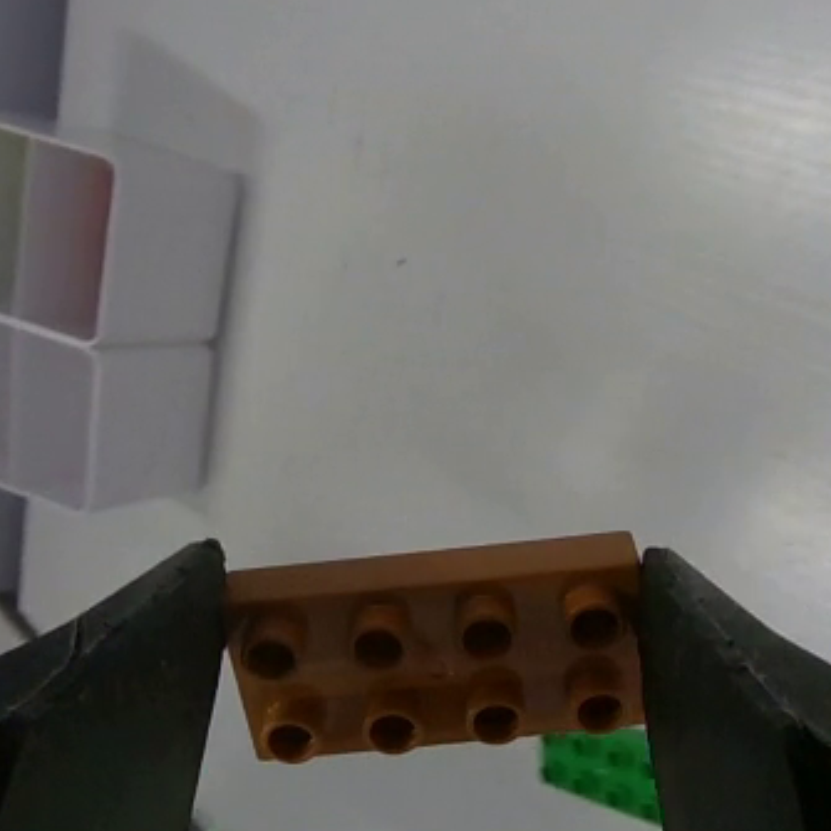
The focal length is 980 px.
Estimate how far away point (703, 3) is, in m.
0.319
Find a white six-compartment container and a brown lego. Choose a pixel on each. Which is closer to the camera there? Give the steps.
White six-compartment container: pixel (40, 264), depth ≈ 49.3 cm
Brown lego: pixel (477, 643), depth ≈ 14.5 cm
Comparison: 14.5 < 49.3
Answer: brown lego
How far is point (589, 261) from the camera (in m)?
0.363
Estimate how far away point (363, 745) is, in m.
0.152
